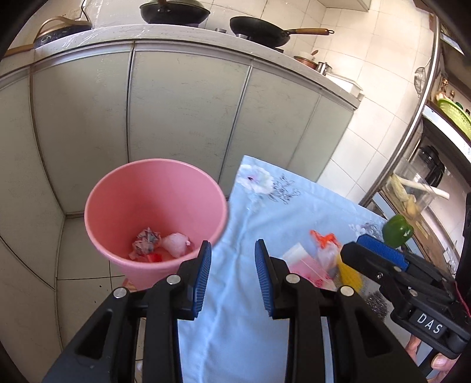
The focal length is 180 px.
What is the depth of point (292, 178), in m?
0.401
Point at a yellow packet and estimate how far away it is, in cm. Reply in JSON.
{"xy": [349, 272], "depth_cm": 20.6}
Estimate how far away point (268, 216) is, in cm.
30.6
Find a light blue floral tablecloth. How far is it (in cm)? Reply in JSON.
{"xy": [265, 206], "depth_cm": 32.2}
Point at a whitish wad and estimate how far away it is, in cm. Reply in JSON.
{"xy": [176, 244], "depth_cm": 40.1}
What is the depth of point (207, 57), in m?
0.435
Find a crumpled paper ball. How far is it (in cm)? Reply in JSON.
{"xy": [146, 239], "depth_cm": 37.6}
